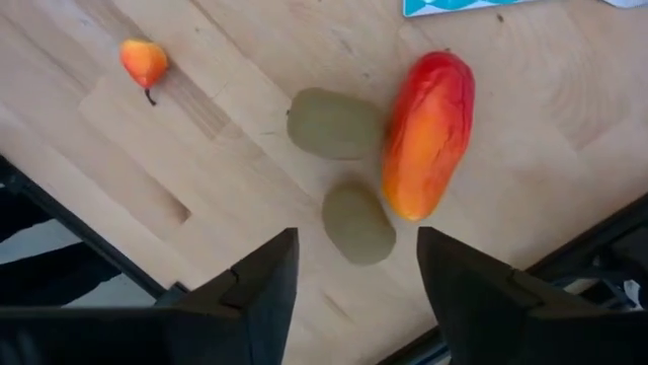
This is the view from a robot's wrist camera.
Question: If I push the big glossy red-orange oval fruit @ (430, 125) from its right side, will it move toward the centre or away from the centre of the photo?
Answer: Toward the centre.

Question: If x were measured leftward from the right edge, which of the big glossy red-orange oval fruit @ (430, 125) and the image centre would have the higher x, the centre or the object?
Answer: The centre.

